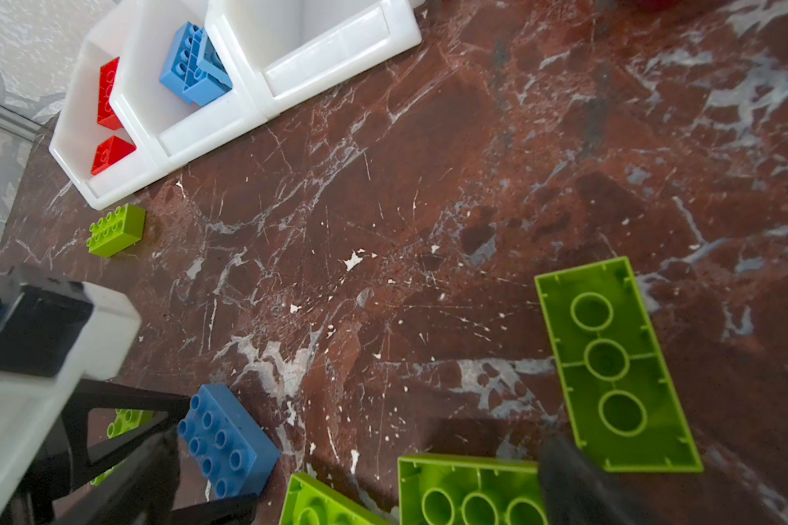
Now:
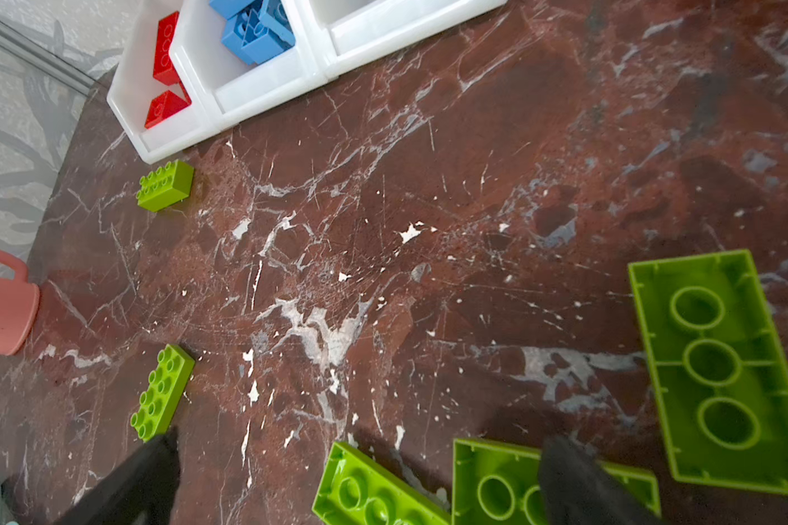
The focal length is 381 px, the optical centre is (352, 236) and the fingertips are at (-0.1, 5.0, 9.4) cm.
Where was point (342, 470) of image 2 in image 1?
[301, 502]
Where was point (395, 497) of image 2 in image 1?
[352, 522]
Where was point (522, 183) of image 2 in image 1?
[448, 206]
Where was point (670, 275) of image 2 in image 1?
[570, 283]
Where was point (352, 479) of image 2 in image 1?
[311, 509]
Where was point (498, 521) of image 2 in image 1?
out of view
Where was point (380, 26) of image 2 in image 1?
[311, 68]
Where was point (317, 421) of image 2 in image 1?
[277, 455]
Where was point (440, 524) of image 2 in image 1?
out of view
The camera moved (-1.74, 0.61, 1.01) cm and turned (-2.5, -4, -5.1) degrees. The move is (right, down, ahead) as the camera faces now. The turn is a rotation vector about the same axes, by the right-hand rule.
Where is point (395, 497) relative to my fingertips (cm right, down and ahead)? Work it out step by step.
Same point in image 1: (352, 522)
Lens distortion: small
With the camera's turn undone = (352, 522) rotated by (2.5, 4, 5.1) degrees = (354, 497)
Disparity in x = 354 − 395 = -41 px
Pixels from centre = 354 − 352 = 2 px
Depth = (focal length × move right − pixels from centre × move ahead) ÷ disparity = (381 × (-1.74) − 2 × 1.01) ÷ (-41) = (-662.94 − 2.02) ÷ (-41) = -664.96 ÷ (-41) = 16.2 cm
Right of the camera ≈ 1.8 cm
Down from the camera ≈ 10.4 cm
Offset = (right, down, depth) − fingertips = (1.8, 10.4, 16.2) − (-0.1, 5.0, 9.4) = (1.9, 5.4, 6.8) cm
Between the fingers? no
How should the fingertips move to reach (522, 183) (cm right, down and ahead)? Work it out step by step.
Same point in image 1: (448, 206)
Lens distortion: small
With the camera's turn undone = (448, 206) rotated by (2.5, 4, 5.1) degrees = (480, 199)
Disparity in x = 480 − 522 = -42 px
Pixels from centre = 480 − 352 = 128 px
Depth = (focal length × move right − pixels from centre × move ahead) ÷ disparity = (381 × (-1.74) − 128 × 1.01) ÷ (-42) = (-662.94 − 129.28) ÷ (-42) = -792.22 ÷ (-42) = 18.9 cm
Right of the camera ≈ 8.5 cm
Down from the camera ≈ -2.4 cm
Offset = (right, down, depth) − fingertips = (8.5, -2.4, 18.9) − (-0.1, 5.0, 9.4) = (8.6, -7.4, 9.5) cm
Between the fingers? no
